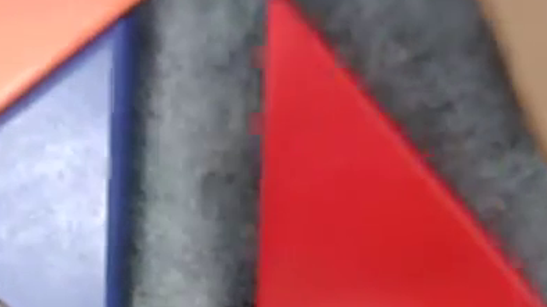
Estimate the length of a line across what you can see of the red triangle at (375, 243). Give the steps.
Physical size ≈ 3.8 cm
Edges: (259, 242), (494, 246)
Size in the image = sqrt((494 - 259)^2 + (246 - 242)^2) = 235 px
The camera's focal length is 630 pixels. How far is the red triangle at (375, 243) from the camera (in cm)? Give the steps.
Depth = focal length * physical size / size in the image = 630 * 3.8 / 235 = 10.2 cm
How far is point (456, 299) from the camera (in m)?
0.11
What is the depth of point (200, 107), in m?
0.10
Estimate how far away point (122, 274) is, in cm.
11.3
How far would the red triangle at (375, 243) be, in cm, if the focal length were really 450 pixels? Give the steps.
Depth = focal length * physical size / size in the image = 450 * 3.8 / 235 = 7.3 cm
